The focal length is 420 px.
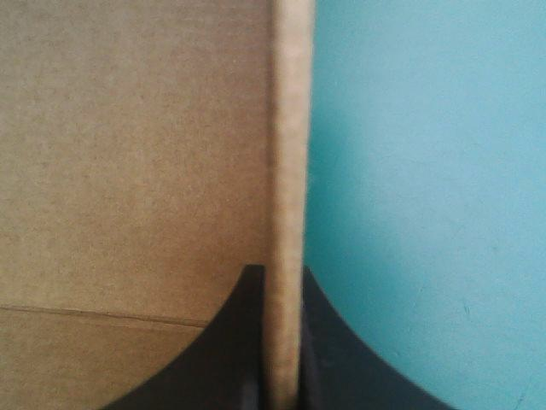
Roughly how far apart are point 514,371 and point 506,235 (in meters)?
0.075

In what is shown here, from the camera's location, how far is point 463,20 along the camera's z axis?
10.48 inches

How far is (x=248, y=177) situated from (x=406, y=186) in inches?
5.29

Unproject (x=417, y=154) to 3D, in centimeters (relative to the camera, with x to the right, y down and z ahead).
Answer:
(9.0, -1.9, 26.2)

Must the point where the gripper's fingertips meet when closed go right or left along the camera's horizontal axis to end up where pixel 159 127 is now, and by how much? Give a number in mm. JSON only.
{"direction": "left", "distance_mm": 45}

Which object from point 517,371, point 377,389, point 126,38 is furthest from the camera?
point 517,371

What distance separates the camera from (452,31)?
0.267 m

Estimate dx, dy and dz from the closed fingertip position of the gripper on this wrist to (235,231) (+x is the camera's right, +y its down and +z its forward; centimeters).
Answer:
(-1.6, -1.3, 4.7)

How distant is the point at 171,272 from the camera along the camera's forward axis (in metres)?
0.174

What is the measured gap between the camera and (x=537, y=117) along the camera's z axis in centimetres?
25.0

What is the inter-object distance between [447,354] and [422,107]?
5.82 inches

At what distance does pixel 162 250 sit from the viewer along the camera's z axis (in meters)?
0.172

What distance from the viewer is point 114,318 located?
17.9 centimetres

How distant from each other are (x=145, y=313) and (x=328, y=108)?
0.170m

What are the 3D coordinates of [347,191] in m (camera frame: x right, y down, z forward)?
(0.048, 0.004, 0.269)

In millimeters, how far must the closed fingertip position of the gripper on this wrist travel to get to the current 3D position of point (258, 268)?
13

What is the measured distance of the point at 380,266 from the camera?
259 millimetres

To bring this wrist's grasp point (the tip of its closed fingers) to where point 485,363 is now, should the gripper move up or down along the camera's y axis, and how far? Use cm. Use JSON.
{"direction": "down", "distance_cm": 6.8}

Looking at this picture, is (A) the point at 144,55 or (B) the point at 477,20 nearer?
(A) the point at 144,55

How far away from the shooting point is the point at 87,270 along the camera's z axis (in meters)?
0.176

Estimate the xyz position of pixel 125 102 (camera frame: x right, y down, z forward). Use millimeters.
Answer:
(-56, -31, 162)

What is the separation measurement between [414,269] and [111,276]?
17.1cm

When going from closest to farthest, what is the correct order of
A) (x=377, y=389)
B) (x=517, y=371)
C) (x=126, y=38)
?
(x=377, y=389)
(x=126, y=38)
(x=517, y=371)

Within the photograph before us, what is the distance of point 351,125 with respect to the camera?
0.273 metres

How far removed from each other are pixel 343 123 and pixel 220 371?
22.3 cm

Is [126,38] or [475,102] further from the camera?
[475,102]
